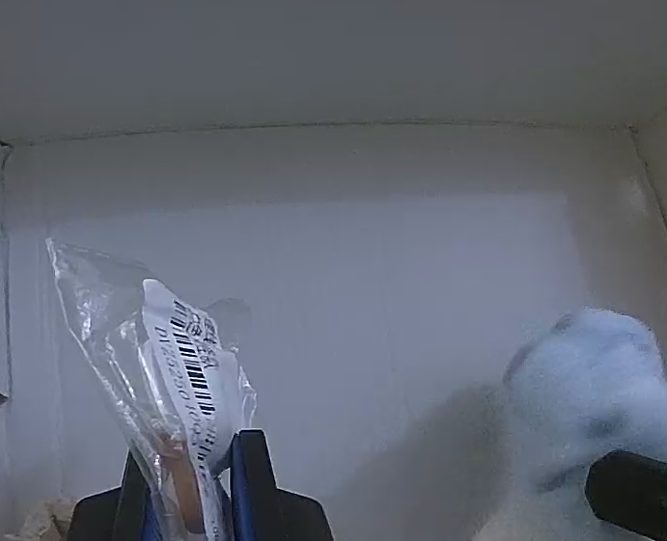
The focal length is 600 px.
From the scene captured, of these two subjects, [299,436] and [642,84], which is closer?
[299,436]

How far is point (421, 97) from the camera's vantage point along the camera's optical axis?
0.822ft

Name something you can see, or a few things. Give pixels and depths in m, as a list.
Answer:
- barcode label [175,365]: 0.106 m

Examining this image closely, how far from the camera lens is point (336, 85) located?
23.1cm

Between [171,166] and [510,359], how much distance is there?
0.528 ft

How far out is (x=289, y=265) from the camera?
0.758 feet

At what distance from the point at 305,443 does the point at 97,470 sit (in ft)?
0.248

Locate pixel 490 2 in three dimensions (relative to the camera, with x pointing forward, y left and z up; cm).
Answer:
(19.8, -6.2, 9.6)

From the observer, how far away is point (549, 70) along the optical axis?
24.4 cm

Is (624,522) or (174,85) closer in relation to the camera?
(624,522)

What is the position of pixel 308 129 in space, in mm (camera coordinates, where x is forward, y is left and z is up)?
(254, 10, 61)

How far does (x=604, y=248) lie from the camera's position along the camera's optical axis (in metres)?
0.275

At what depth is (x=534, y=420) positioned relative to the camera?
0.161m

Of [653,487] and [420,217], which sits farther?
[420,217]

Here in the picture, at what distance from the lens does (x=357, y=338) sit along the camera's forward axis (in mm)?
228

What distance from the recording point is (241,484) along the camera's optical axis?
0.100 meters

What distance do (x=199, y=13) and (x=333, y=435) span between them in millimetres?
154
